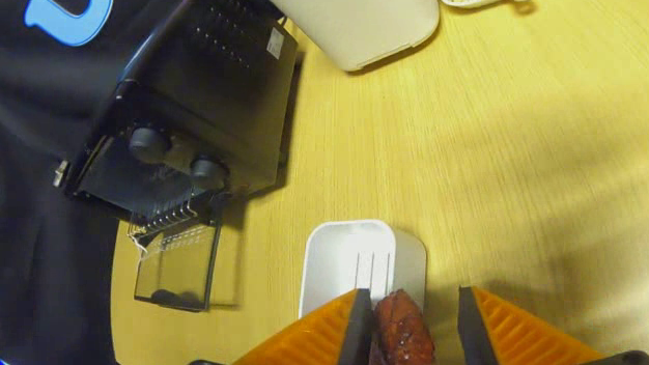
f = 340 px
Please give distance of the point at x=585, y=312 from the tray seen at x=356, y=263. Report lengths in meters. Close to 0.154 m.
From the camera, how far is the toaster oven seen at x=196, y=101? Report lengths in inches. I'd say 11.0 in.
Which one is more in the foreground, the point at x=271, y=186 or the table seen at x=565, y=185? The nearer one is the table seen at x=565, y=185.
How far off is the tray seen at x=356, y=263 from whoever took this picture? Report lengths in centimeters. It's 23.1 cm away.
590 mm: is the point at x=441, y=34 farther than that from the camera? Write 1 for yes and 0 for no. 0
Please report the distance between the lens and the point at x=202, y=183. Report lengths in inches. Somewhere near 12.4 in.
